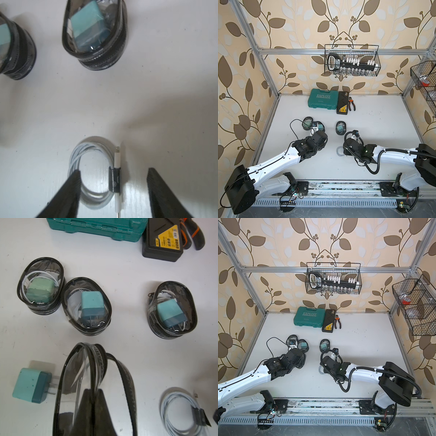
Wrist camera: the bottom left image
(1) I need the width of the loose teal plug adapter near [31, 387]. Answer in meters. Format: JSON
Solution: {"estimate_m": 0.049}
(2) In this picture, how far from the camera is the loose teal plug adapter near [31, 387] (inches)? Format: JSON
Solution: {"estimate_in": 7.0}
